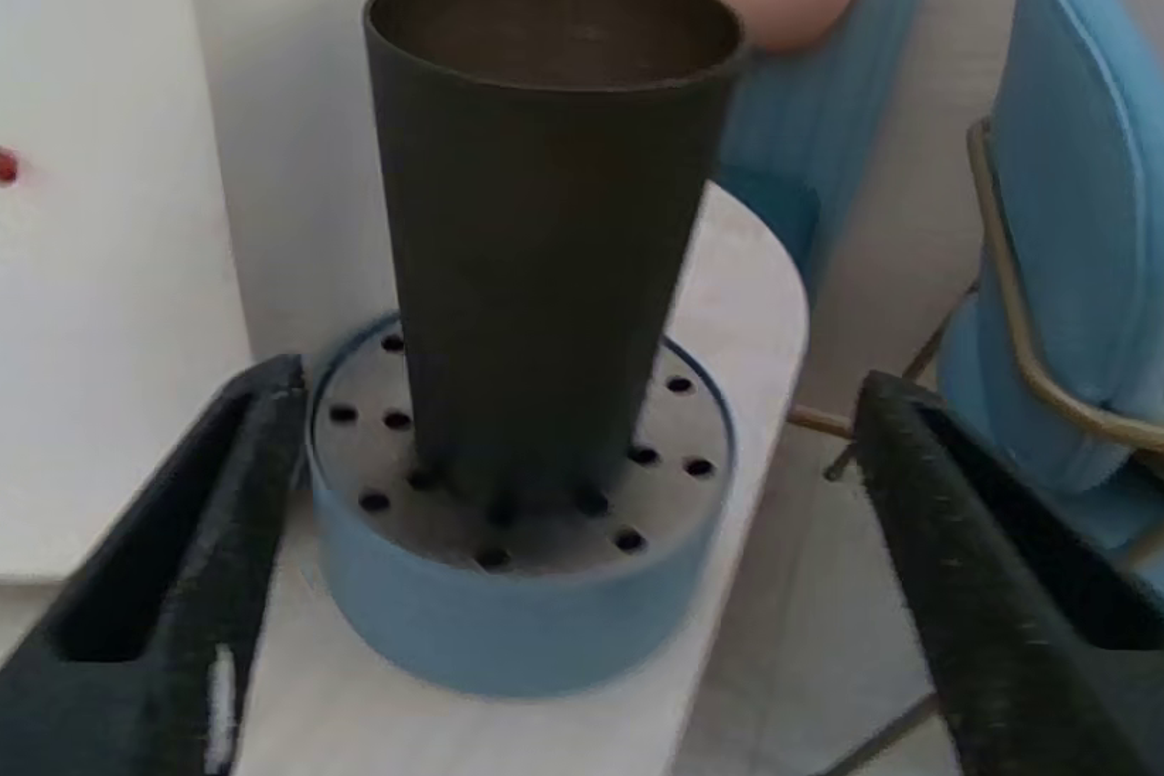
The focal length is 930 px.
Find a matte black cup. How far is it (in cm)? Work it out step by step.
Position in the image: (554, 65)
Opposite edges: (392, 248), (696, 212)
Apparent size = sqrt((696 - 392)**2 + (248 - 212)**2) = 306 px
Real size ~ 6.7 cm
Depth = focal length * real size / apparent size = 930 * 6.7 / 306 = 20.4 cm
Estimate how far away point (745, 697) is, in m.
1.048
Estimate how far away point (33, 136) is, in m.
0.191
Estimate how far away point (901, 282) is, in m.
1.180
